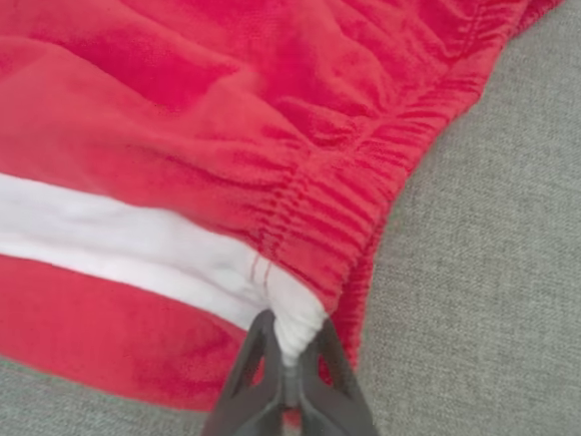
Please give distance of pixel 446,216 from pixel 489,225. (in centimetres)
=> 1.2 centimetres.
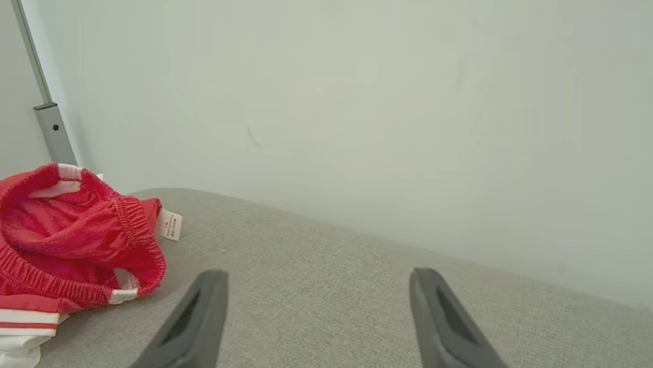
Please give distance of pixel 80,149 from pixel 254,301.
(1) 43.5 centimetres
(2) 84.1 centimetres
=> 2
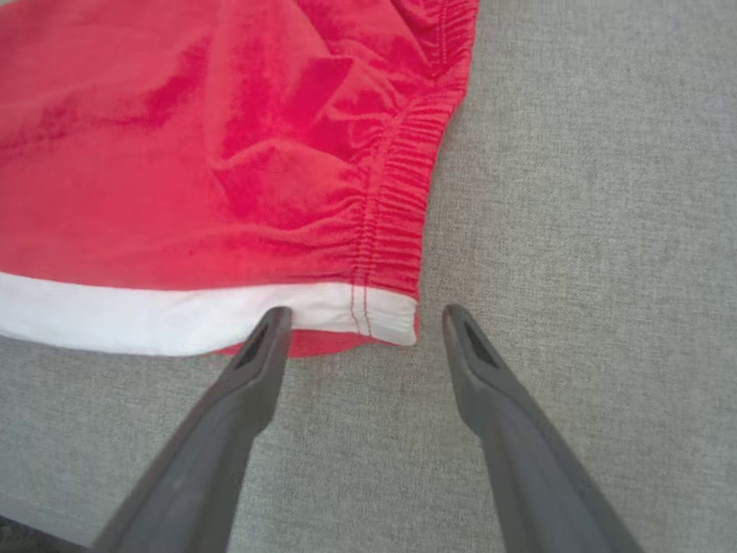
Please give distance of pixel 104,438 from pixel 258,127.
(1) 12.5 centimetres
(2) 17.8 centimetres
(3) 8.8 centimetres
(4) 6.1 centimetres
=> 1
